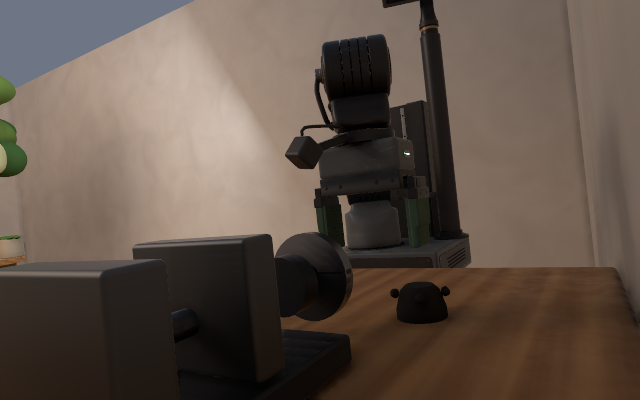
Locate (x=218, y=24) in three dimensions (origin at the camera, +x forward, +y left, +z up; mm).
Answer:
(3823, 921, 1593)

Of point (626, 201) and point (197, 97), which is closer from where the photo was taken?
point (626, 201)

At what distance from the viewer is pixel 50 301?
20.6 centimetres

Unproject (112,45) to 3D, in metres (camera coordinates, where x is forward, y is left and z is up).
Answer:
(4.656, 2.293, 1.708)

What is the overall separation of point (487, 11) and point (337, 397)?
2.88 meters

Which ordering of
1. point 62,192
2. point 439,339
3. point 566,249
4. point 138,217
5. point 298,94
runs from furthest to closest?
1. point 62,192
2. point 138,217
3. point 298,94
4. point 566,249
5. point 439,339

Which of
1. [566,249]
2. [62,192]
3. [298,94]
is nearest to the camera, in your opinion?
[566,249]

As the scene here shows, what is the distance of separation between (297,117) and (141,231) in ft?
7.59

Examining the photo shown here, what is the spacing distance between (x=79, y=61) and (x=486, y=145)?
4735 millimetres

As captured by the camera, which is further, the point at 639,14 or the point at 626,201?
the point at 626,201

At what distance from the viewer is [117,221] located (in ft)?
15.65

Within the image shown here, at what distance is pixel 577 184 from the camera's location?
243.7cm

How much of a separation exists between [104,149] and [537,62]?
4432mm

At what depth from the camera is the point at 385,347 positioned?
1.276 feet

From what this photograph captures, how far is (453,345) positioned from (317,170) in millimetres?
3001

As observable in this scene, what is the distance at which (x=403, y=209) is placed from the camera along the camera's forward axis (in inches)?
48.13

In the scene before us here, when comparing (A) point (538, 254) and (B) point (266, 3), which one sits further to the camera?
(B) point (266, 3)

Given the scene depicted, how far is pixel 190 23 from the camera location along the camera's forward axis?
4008mm

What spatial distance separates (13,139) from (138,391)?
4299mm

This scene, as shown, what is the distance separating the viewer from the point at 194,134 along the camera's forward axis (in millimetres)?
4055

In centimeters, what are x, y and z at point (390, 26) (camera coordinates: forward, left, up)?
(297.6, -49.8, 122.6)

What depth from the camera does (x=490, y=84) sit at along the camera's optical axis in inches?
104.46

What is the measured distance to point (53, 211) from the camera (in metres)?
5.49
